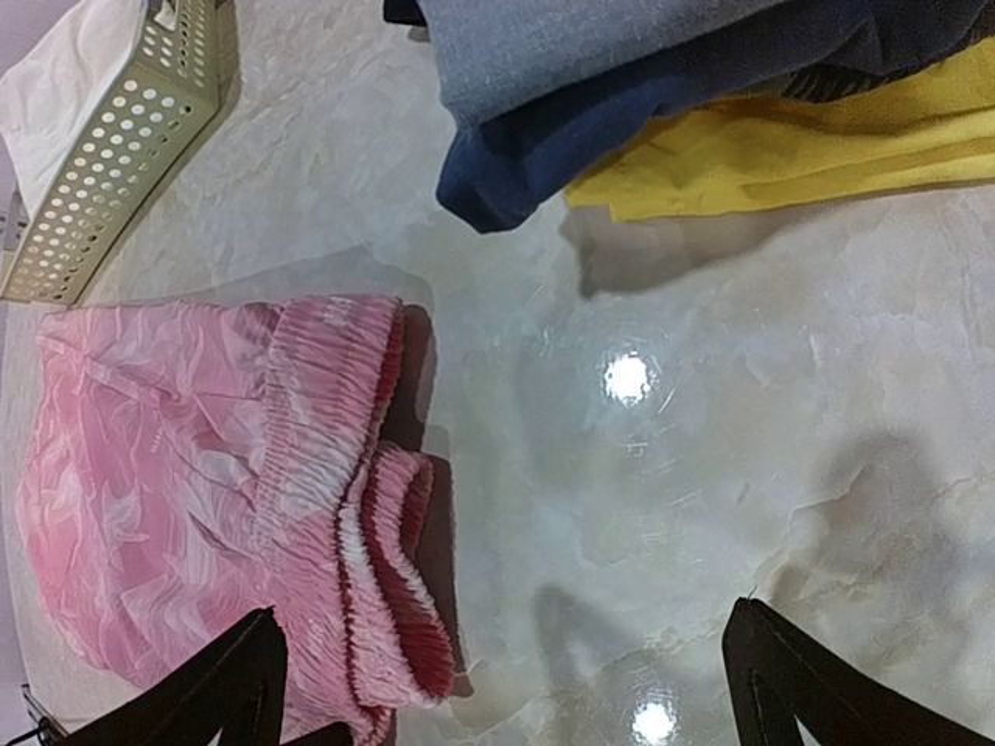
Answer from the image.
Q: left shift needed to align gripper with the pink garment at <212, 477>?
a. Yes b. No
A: a.
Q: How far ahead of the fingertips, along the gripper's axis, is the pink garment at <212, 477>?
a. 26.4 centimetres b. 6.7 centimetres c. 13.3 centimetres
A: c.
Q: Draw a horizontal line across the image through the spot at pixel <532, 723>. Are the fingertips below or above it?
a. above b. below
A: a.
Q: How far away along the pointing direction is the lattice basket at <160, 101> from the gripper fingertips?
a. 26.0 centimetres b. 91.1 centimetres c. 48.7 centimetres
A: a.
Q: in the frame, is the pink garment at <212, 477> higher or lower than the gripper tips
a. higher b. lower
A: a.
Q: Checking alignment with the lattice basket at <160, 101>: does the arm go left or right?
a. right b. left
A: b.
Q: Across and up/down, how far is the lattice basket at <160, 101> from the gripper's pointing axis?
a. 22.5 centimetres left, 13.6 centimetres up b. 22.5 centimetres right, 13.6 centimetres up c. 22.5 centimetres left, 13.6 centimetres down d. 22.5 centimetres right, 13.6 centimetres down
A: a.
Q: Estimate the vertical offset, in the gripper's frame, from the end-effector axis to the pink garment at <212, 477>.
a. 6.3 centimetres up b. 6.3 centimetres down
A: b.
